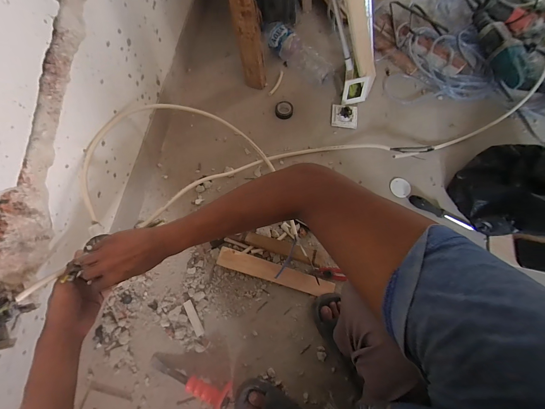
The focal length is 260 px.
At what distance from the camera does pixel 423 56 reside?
0.882m

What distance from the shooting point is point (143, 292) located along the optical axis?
666 mm

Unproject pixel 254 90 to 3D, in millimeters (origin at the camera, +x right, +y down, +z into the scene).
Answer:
(-61, -379, 872)

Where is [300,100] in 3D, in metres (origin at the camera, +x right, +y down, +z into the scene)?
(0.094, -0.343, 0.863)

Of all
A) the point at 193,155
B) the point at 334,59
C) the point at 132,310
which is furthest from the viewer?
the point at 334,59

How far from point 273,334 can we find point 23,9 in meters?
0.740

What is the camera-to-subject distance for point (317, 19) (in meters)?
0.953

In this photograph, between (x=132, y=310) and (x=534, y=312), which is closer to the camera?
(x=534, y=312)

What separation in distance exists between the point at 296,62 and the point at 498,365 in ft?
3.078

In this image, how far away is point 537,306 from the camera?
161 millimetres

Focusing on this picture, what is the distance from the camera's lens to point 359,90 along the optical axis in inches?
33.23

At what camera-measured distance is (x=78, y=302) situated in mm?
403

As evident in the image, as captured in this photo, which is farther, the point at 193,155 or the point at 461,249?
the point at 193,155

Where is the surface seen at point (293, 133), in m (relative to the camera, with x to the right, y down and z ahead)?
(0.068, -0.229, 0.845)

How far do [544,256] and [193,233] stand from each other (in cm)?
86.5

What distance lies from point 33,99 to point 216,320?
557 millimetres

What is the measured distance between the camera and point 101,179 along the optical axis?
56.4 cm

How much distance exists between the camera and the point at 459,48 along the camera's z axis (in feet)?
2.906

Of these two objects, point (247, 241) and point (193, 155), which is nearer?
point (247, 241)

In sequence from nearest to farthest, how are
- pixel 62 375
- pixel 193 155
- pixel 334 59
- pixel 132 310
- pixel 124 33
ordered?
pixel 62 375 → pixel 124 33 → pixel 132 310 → pixel 193 155 → pixel 334 59

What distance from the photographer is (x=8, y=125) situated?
36.0 cm

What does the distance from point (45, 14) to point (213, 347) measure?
699 millimetres

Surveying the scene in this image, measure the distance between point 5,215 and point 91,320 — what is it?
0.723 feet
